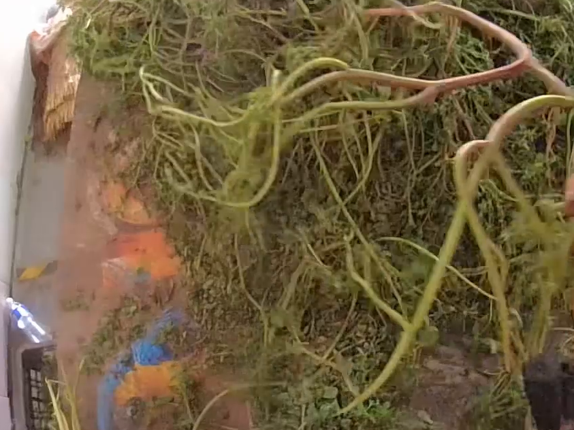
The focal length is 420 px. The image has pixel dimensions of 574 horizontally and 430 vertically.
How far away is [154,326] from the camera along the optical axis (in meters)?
0.46

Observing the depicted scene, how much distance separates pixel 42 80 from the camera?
5.619 feet

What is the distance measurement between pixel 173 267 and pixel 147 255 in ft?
0.12

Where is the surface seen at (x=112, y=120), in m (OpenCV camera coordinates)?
(-0.271, -0.155, 0.610)

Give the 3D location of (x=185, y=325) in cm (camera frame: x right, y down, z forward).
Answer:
(-11.6, 12.6, 45.8)

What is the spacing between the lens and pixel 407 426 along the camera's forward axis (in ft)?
1.33

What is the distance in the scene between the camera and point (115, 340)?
0.44 meters

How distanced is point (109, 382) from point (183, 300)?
132 millimetres

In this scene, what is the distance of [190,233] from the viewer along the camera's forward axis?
50.8cm

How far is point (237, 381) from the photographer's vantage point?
0.42m

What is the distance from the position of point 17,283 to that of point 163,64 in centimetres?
112.4

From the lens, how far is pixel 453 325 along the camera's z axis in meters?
0.45

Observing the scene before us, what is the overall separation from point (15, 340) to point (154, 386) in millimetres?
1067

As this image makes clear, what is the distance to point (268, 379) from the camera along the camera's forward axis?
41.8cm

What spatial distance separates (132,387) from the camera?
0.42 m

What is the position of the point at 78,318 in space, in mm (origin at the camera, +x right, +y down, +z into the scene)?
(-257, 126, 459)
